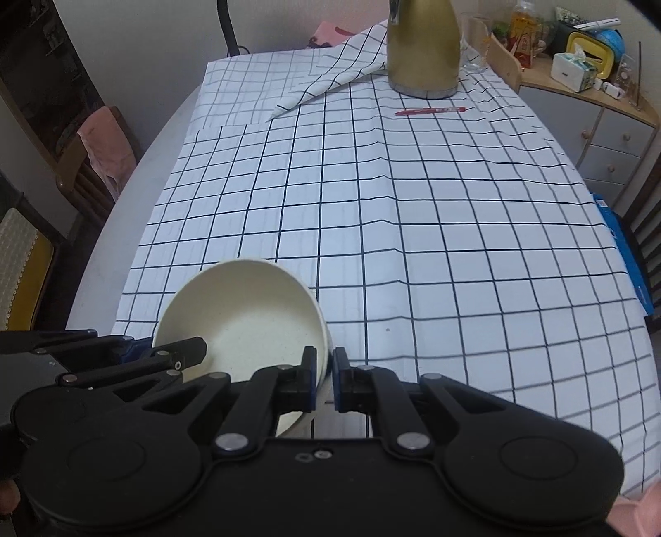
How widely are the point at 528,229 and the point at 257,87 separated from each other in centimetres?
55.8

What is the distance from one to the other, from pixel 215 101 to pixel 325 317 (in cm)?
50.4

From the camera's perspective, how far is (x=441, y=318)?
278 mm

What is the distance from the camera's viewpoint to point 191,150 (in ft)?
1.567

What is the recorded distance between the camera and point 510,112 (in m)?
0.420

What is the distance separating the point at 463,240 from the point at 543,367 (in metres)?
0.163

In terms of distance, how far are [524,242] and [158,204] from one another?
1.684 feet

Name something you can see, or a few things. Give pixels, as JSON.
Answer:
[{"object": "cabinet", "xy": [611, 132]}]

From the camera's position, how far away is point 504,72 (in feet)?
1.601

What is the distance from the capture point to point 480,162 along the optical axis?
37.2cm

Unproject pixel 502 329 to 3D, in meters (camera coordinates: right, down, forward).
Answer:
(0.172, 0.047, 0.261)

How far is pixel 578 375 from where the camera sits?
221 mm

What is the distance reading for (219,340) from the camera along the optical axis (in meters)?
0.190

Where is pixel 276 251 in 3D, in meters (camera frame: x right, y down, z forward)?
(-0.055, -0.033, 0.341)

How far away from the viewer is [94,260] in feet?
1.277

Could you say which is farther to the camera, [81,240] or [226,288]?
[81,240]

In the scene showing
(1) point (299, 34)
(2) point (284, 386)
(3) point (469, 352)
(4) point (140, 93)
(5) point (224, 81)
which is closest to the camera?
(2) point (284, 386)

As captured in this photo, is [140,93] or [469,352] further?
[140,93]
